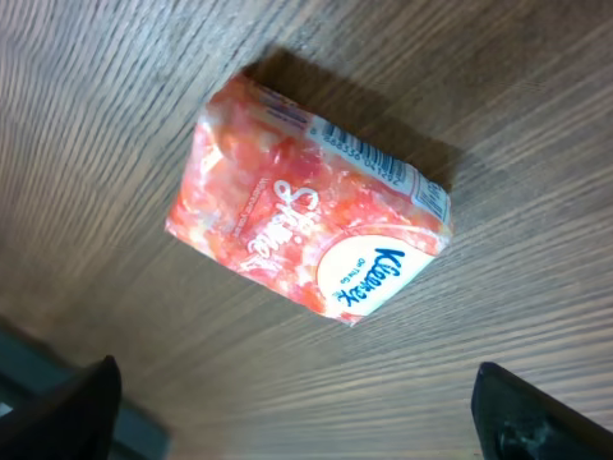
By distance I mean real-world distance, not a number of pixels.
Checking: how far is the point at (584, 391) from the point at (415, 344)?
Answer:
7.0 centimetres
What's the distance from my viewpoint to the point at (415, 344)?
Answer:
18.7 centimetres
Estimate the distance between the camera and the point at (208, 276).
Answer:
20.0 centimetres
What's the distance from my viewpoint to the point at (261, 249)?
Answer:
13.2 centimetres
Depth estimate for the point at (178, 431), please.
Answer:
38.1 centimetres
